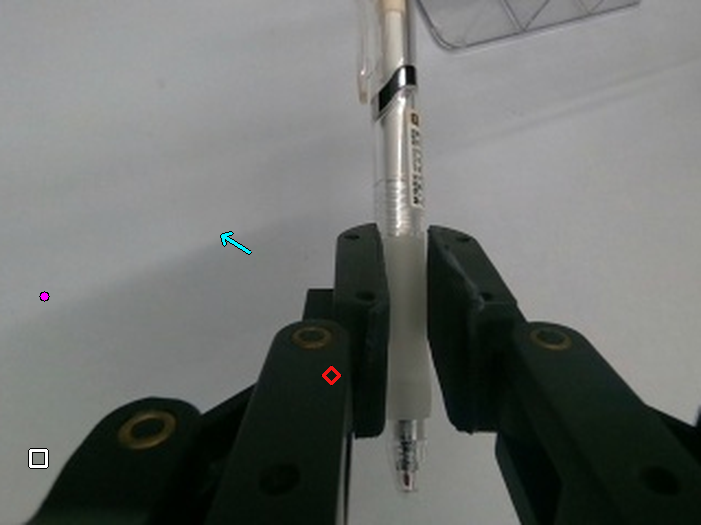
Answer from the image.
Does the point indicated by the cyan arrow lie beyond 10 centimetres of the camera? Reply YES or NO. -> YES.
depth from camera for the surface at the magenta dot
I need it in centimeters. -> 14.4 centimetres.
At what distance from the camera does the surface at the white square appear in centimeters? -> 13.4 centimetres.
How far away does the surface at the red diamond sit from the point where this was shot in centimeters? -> 6.6 centimetres.
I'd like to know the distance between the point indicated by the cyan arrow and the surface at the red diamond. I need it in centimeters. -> 10.6 centimetres.
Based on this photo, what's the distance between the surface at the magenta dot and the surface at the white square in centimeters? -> 4.6 centimetres.
